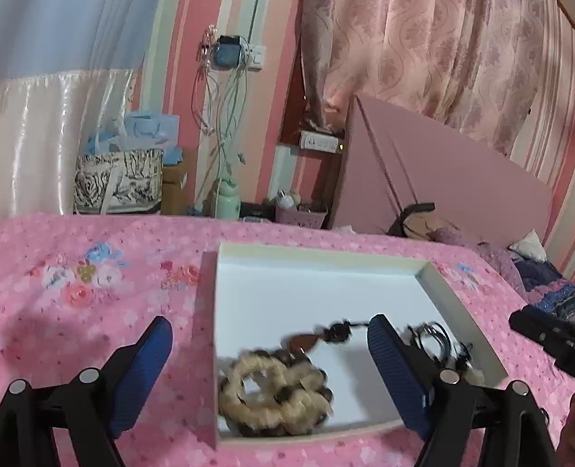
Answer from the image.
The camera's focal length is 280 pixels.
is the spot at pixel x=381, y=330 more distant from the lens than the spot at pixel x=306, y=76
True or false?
false

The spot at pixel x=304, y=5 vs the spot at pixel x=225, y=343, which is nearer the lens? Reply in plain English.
Pretty sure it's the spot at pixel x=225, y=343.

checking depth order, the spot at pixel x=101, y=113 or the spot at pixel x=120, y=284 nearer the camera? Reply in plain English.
Going with the spot at pixel x=120, y=284.

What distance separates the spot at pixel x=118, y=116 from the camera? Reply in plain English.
Depth: 80.9 centimetres.

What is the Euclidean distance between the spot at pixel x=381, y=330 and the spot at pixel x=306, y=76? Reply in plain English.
I'd say 98.3 centimetres.

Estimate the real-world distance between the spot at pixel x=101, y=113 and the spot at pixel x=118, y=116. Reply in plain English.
Approximately 7.9 centimetres.

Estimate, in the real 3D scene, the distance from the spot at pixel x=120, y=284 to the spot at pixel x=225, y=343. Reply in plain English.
Just about 14.0 centimetres.

